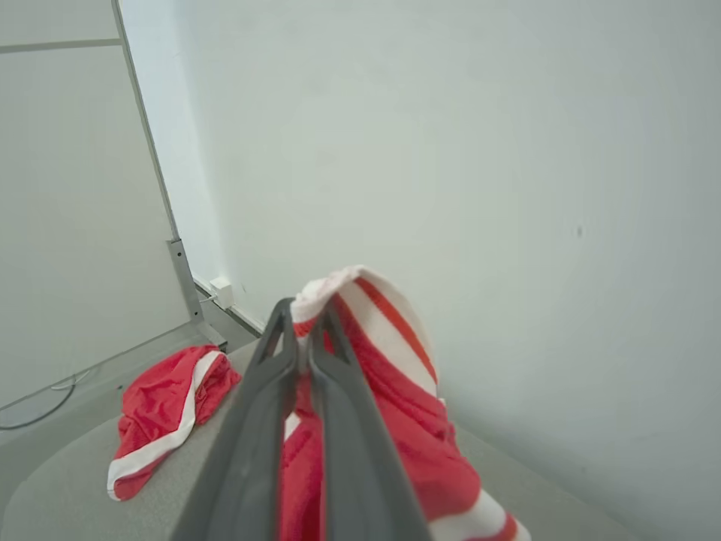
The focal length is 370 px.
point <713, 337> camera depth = 393 mm
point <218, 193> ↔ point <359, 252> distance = 554 mm
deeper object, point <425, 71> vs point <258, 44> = point <258, 44>
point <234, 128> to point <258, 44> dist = 210 mm
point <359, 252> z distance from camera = 727 mm
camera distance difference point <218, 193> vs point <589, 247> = 598 mm
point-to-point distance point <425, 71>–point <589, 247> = 306 mm
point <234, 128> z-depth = 890 mm
